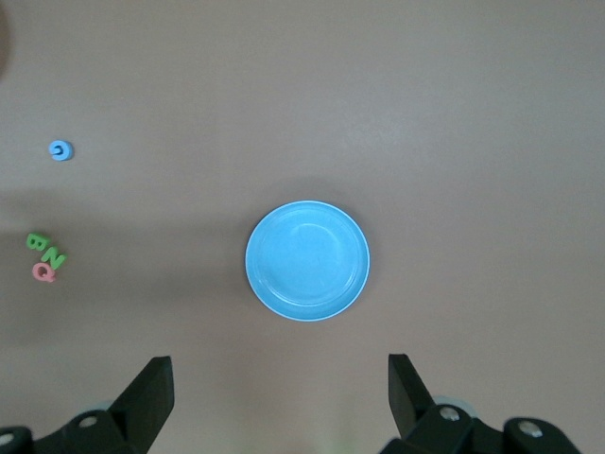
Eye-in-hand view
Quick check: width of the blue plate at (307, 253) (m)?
The blue plate at (307, 253): about 0.197 m.
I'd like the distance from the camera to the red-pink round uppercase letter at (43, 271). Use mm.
Looks like 619 mm.
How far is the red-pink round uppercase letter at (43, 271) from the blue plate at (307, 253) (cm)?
That's roughly 45.3 cm.
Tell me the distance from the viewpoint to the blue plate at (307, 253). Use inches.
It's roughly 23.8 in from the lens.
